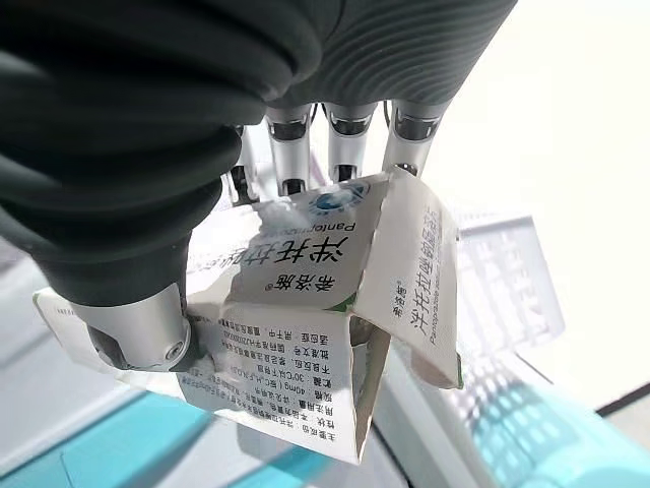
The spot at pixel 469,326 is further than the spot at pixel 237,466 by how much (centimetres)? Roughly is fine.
6
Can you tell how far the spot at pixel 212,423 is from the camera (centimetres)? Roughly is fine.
20
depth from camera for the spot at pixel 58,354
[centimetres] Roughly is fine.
22
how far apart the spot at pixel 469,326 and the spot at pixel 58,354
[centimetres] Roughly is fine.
32
